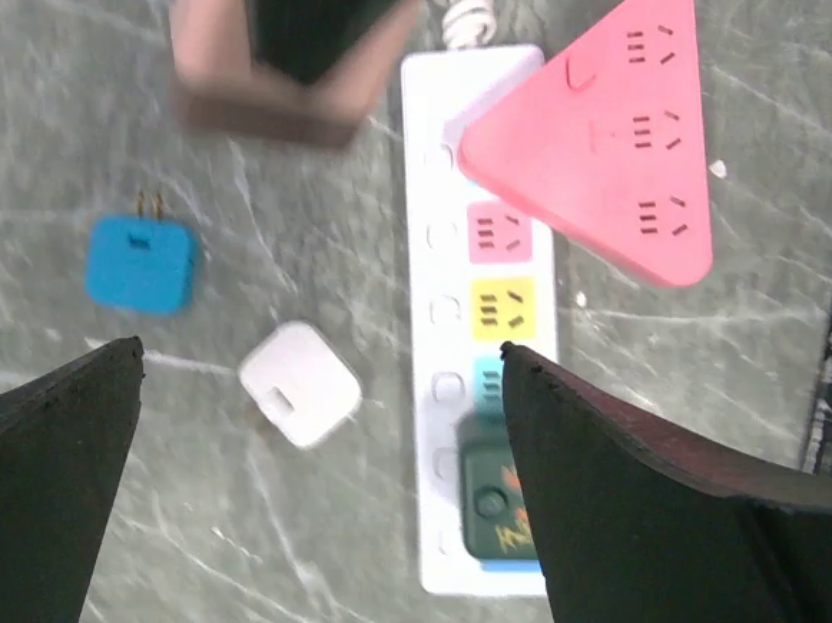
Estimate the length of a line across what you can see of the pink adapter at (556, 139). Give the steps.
True size ~ 11.7 cm
Endpoints: (460, 147), (704, 129)
Size in the image = sqrt((704 - 460)**2 + (147 - 129)**2) = 245 px
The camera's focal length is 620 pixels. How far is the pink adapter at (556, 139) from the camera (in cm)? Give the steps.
Depth = focal length * true size / size in the image = 620 * 11.7 / 245 = 29.6 cm
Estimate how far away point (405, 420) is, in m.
0.372
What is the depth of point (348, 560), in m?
0.376
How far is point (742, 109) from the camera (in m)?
0.349
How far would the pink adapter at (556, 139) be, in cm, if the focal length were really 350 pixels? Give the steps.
Depth = focal length * true size / size in the image = 350 * 11.7 / 245 = 16.7 cm
